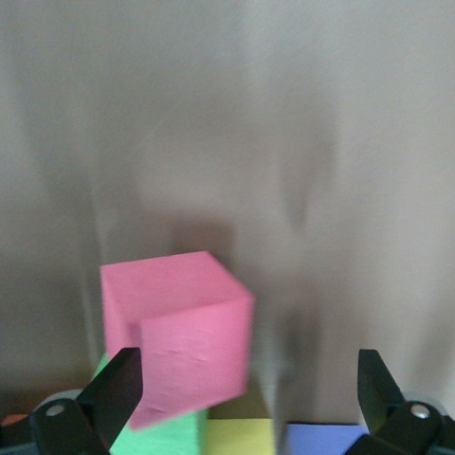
With y measured upward from the image's bottom edge, is the y of the pink block at [178, 307] greater than the y of the blue block at [306, 438]? -> yes
Adding atmospheric haze in post, where far objects fade toward gray, which of the pink block at [178, 307] or the blue block at [306, 438] would fade more toward gray? -> the blue block
To carry something from the green block at [180, 435] over to the blue block at [306, 438], which direction in the camera image does the arm travel, left or right? -> right
After an up-down flip of the picture, where would the pink block at [178, 307] sit relative to the blue block at [306, 438]: left or right? -> left
